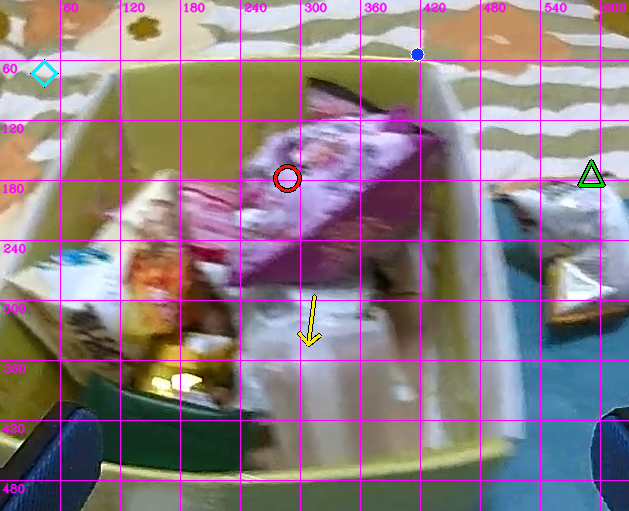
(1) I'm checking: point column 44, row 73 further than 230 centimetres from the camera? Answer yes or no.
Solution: no
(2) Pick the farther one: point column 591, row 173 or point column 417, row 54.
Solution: point column 417, row 54
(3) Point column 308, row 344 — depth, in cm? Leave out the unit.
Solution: 31.3
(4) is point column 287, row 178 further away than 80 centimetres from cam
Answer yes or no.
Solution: no
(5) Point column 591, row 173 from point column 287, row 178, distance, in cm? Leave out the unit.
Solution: 71.2
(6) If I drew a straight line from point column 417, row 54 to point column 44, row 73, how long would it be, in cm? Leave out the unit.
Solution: 73.3
